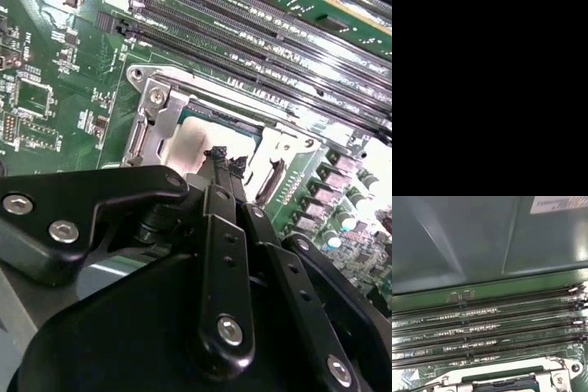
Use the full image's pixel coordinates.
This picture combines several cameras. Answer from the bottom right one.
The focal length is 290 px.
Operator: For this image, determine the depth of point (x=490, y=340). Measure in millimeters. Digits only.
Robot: 179
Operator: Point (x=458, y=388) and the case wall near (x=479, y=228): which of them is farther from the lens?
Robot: point (x=458, y=388)
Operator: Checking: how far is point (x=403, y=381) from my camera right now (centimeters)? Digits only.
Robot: 17.7
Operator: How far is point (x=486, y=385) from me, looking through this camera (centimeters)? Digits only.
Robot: 17.3
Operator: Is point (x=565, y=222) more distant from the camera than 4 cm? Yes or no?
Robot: Yes
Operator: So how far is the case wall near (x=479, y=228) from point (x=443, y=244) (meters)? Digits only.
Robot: 0.019
